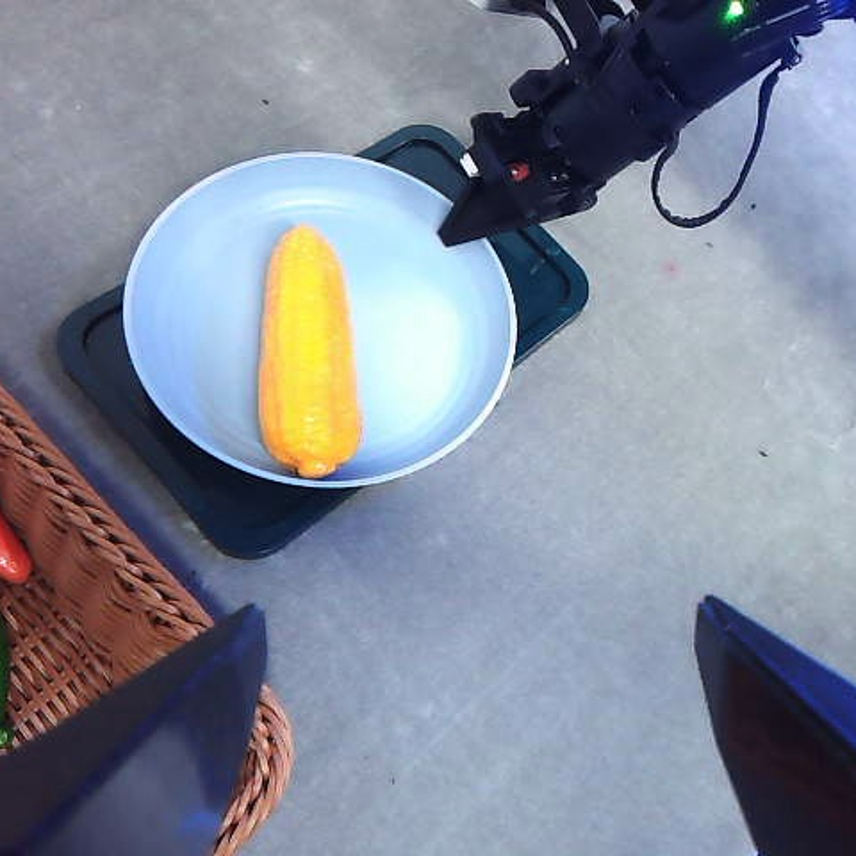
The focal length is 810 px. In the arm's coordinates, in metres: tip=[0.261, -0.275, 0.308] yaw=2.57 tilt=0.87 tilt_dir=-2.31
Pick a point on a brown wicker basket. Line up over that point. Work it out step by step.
Brown wicker basket: at (97, 571)
Spot straight below the gripper: (374, 788)
Gap right in the picture ≈ -0.120 m
Gap up in the picture ≈ 0.076 m
Picture right, in the arm's axes = (cos(yaw), sin(yaw)) = (cos(2.57), sin(2.57)) = (-0.841, 0.541)
Picture up, in the arm's axes = (-sin(yaw), cos(yaw)) = (-0.541, -0.841)
Move = gap right × picture right + gap up × picture up = -0.120 × (-0.841, 0.541) + 0.076 × (-0.541, -0.841) = (0.060, -0.129) m
New position = tip + move = (0.261, -0.275) + (0.060, -0.129) = (0.321, -0.404) m
Distance to move = √(0.060² + (-0.129)²) = 0.142 m
Lined up before the move (within 0.02 m)? 0.142 ≥ 0.02, so no
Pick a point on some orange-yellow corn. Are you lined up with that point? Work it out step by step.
Orange-yellow corn: at (307, 350)
Spot straight below the gripper: (374, 788)
Gap right in the picture ≈ -0.047 m
Gap up in the picture ≈ 0.191 m
Picture right, in the arm's axes = (cos(yaw), sin(yaw)) = (cos(2.57), sin(2.57)) = (-0.841, 0.541)
Picture up, in the arm's axes = (-sin(yaw), cos(yaw)) = (-0.541, -0.841)
Move = gap right × picture right + gap up × picture up = -0.047 × (-0.841, 0.541) + 0.191 × (-0.541, -0.841) = (-0.064, -0.186) m
New position = tip + move = (0.261, -0.275) + (-0.064, -0.186) = (0.197, -0.461) m
Distance to move = √((-0.064)² + (-0.186)²) = 0.197 m
Lined up (within 0.02 m)? 0.197 ≥ 0.02, so no
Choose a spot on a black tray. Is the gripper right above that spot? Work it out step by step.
Black tray: at (550, 284)
Spot straight below the gripper: (374, 788)
Gap right in the picture ≈ 0.092 m
Gap up in the picture ≈ 0.288 m
Picture right, in the arm's axes = (cos(yaw), sin(yaw)) = (cos(2.57), sin(2.57)) = (-0.841, 0.541)
Picture up, in the arm's axes = (-sin(yaw), cos(yaw)) = (-0.541, -0.841)
Move = gap right × picture right + gap up × picture up = 0.092 × (-0.841, 0.541) + 0.288 × (-0.541, -0.841) = (-0.233, -0.192) m
New position = tip + move = (0.261, -0.275) + (-0.233, -0.192) = (0.028, -0.467) m
Distance to move = √((-0.233)² + (-0.192)²) = 0.302 m
Lined up (within 0.02 m)? 0.302 ≥ 0.02, so no
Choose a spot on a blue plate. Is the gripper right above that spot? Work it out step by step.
Blue plate: at (202, 266)
Spot straight below the gripper: (374, 788)
Gap right in the picture ≈ -0.109 m
Gap up in the picture ≈ 0.257 m
Picture right, in the arm's axes = (cos(yaw), sin(yaw)) = (cos(2.57), sin(2.57)) = (-0.841, 0.541)
Picture up, in the arm's axes = (-sin(yaw), cos(yaw)) = (-0.541, -0.841)
Move = gap right × picture right + gap up × picture up = -0.109 × (-0.841, 0.541) + 0.257 × (-0.541, -0.841) = (-0.047, -0.275) m
New position = tip + move = (0.261, -0.275) + (-0.047, -0.275) = (0.214, -0.550) m
Distance to move = √((-0.047)² + (-0.275)²) = 0.279 m
Lined up (within 0.02 m)? 0.279 ≥ 0.02, so no
